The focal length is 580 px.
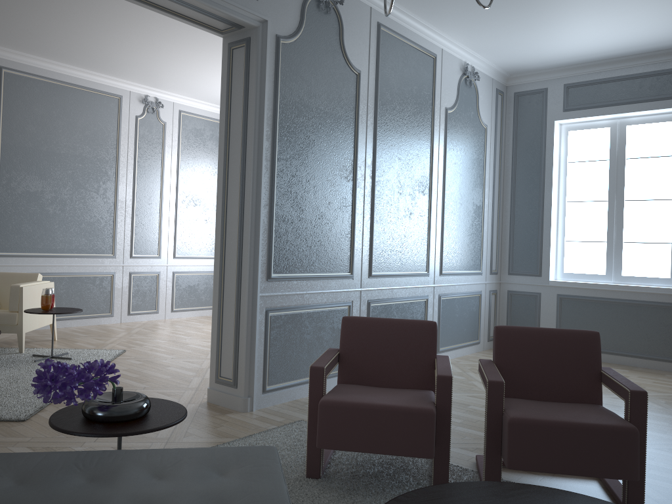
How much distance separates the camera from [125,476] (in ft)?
4.68

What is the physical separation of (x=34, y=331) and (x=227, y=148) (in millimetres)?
3661

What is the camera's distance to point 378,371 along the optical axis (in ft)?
8.73

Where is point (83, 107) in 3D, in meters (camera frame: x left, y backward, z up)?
(2.72, -6.25, 1.44)

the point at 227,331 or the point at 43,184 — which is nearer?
the point at 227,331

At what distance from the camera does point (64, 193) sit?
241 inches

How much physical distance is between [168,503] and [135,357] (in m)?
3.64

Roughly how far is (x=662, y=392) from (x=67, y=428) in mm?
3999

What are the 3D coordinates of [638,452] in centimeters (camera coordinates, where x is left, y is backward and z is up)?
(-105, -202, -73)

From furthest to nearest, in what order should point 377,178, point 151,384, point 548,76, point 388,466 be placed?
point 548,76
point 377,178
point 151,384
point 388,466

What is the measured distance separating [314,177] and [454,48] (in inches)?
86.3

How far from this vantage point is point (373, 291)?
4.21 m

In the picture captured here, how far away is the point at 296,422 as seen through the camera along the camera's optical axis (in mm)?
3087

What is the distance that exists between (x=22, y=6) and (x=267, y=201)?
9.36 feet

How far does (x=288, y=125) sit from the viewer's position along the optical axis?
138 inches

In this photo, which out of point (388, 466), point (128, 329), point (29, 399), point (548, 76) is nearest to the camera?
point (388, 466)

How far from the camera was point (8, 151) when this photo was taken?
5.69 metres

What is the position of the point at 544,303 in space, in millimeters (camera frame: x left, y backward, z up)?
(-2017, -5632, -597)

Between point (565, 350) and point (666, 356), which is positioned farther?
point (666, 356)

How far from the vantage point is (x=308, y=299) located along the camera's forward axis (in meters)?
3.67

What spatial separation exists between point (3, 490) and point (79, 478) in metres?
0.16

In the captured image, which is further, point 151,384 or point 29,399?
point 151,384

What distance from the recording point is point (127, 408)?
1771 millimetres
